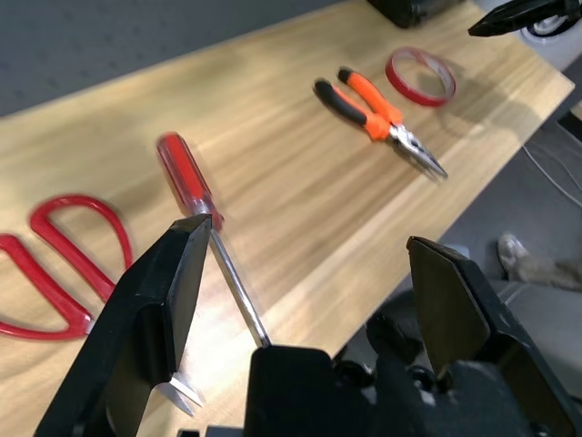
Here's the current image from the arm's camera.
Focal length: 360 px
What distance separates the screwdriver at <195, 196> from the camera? The screwdriver at <195, 196> sits about 25.6 cm away.
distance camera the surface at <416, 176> It's 32.6 cm away.
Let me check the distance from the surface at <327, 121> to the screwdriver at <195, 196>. roughly 15.3 cm
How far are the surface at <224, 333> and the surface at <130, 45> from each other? Roughly 23.8 cm.
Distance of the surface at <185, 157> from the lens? Close to 26.6 cm.
